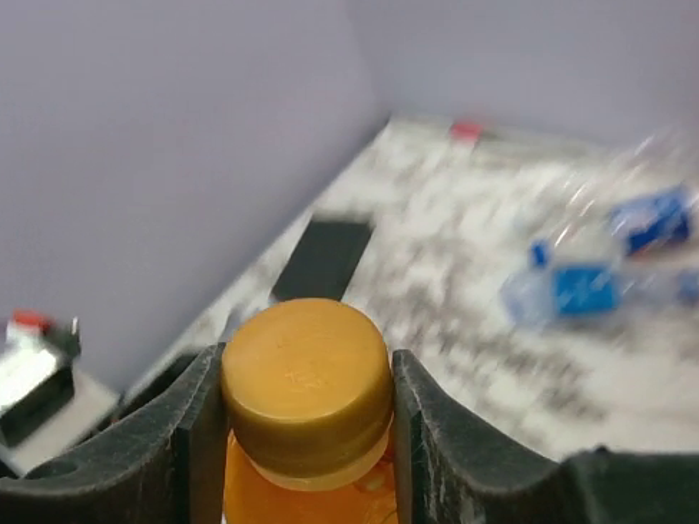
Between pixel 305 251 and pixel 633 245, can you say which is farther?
pixel 305 251

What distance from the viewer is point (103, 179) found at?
724 millimetres

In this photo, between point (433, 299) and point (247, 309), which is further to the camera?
point (247, 309)

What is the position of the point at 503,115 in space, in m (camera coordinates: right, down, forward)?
(0.230, -0.219, 0.852)

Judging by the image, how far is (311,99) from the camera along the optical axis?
93.4 cm

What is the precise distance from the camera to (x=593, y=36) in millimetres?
669

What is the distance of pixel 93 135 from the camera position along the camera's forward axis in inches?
27.55

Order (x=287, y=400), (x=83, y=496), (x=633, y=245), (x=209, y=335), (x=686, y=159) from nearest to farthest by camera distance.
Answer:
(x=83, y=496) < (x=287, y=400) < (x=633, y=245) < (x=686, y=159) < (x=209, y=335)

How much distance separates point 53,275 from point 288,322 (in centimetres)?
68.4

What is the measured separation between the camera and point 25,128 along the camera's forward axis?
0.641m

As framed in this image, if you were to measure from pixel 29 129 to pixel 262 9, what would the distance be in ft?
1.204

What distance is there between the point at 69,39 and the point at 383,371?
68.1cm

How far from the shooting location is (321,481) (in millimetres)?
126

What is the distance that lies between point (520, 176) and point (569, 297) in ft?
0.857

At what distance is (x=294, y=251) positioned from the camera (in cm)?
83.3

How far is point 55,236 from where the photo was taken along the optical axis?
0.699 m

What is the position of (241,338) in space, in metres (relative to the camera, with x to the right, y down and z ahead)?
(-0.026, 0.018, 0.133)

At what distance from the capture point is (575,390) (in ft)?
1.878

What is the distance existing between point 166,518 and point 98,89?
0.712m

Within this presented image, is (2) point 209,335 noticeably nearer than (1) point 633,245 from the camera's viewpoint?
No

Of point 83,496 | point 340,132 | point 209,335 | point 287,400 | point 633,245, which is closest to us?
point 83,496

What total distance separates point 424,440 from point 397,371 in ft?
0.115

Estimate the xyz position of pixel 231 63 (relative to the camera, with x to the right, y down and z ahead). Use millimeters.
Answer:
(-169, -282, 810)
